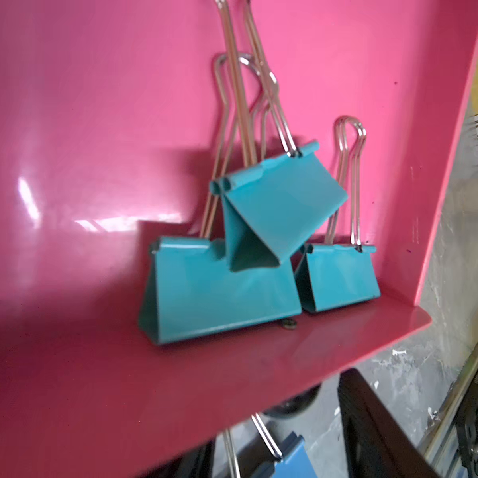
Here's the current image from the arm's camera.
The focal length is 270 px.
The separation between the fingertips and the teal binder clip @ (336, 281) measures 4.5 cm.
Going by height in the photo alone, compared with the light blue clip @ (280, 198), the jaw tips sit lower.
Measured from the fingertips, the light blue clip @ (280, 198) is 6.2 cm away.
